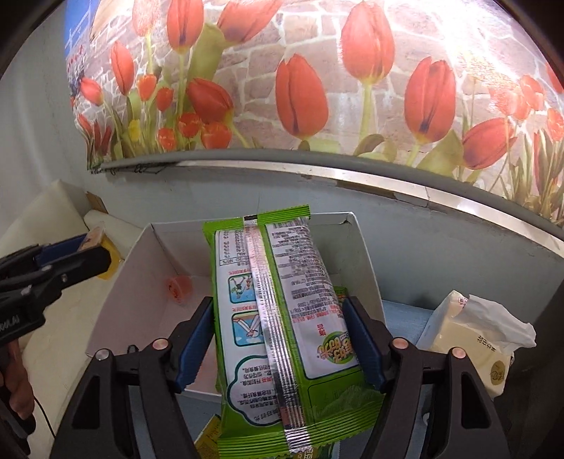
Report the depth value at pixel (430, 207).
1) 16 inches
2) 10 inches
2)
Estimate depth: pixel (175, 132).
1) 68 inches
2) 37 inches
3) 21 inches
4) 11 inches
4)
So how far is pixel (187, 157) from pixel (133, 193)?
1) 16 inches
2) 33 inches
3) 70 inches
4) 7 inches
1)
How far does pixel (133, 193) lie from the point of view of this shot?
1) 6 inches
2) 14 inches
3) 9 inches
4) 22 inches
4)
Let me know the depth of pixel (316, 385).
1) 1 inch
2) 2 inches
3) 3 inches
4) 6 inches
3)
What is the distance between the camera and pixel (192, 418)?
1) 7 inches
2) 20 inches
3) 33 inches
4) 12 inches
1)
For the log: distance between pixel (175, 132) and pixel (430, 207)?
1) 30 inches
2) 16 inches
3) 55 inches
2)
